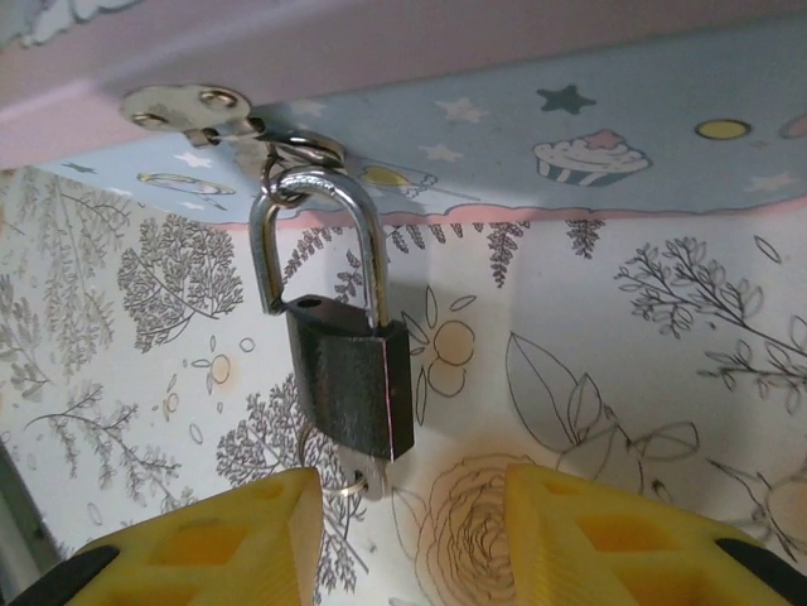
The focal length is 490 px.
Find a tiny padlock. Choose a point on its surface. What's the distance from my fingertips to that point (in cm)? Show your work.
Where the fingertips would meet: at (413, 490), depth ≈ 9.3 cm
Tiny padlock: at (348, 350), depth ≈ 9.2 cm
Forward = object depth - fingertip depth = 9.2 - 9.3 = -0.1 cm
Right of the fingertips ≈ -1.2 cm
Down from the fingertips ≈ -2.7 cm
Straight-line distance = √(forward² + right² + down²) = √((-0.1)² + (-1.2)² + (-2.7)²) = 3.0 cm
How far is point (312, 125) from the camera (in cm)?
7.8
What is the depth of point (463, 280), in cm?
11.5
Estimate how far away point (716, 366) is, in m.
0.086
